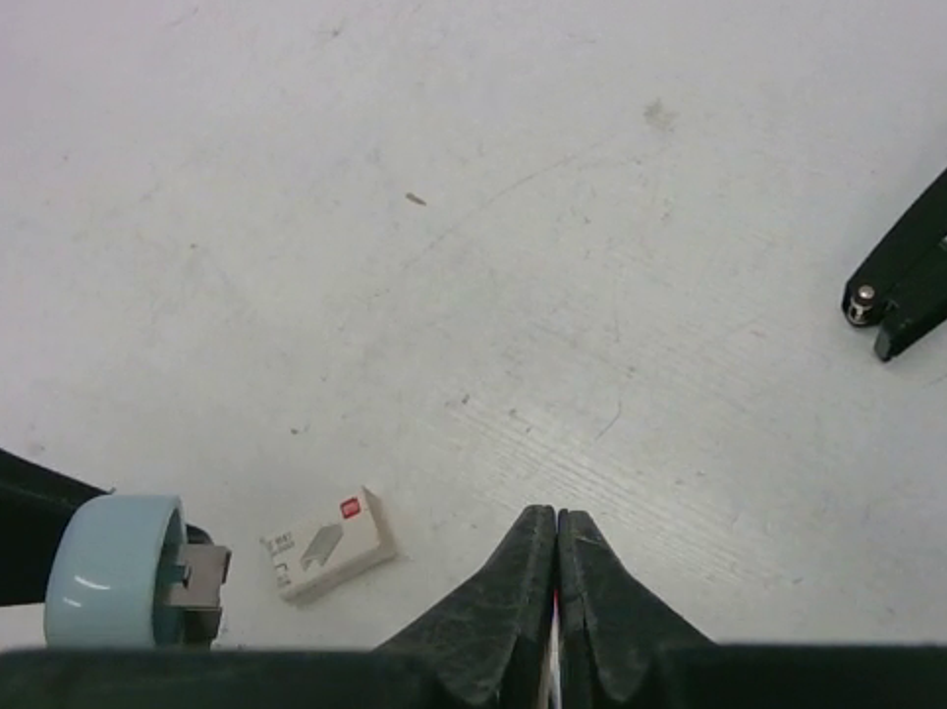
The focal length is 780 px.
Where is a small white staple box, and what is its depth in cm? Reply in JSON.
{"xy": [319, 554], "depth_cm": 33.2}
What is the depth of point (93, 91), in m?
0.449
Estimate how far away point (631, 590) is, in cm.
10.1
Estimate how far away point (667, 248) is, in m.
0.364
